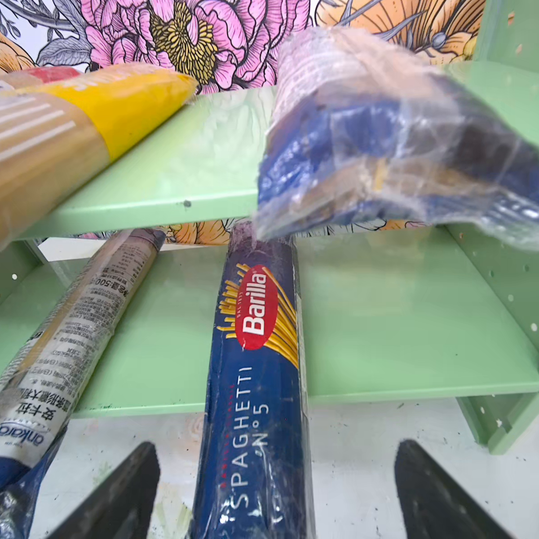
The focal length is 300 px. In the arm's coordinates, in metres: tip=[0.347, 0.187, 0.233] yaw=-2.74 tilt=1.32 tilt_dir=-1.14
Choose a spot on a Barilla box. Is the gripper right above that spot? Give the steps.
Barilla box: at (255, 396)
Going straight down, the gripper lands at: (289, 517)
Offset right in the image ≈ -0.017 m
Offset up in the image ≈ 0.054 m
Image right, in the arm's axes = (cos(yaw), sin(yaw)) = (cos(-2.74), sin(-2.74)) = (-0.920, -0.391)
Image up, in the arm's axes = (-sin(yaw), cos(yaw)) = (0.391, -0.920)
Move = offset right × image right + offset up × image up = -0.017 × (-0.920, -0.391) + 0.054 × (0.391, -0.920) = (0.037, -0.043) m
New position = tip + move = (0.347, 0.187) + (0.037, -0.043) = (0.384, 0.144) m
Distance to move = √(0.037² + (-0.043)²) = 0.057 m
Lined up (within 0.02 m)? 0.057 ≥ 0.02, so no
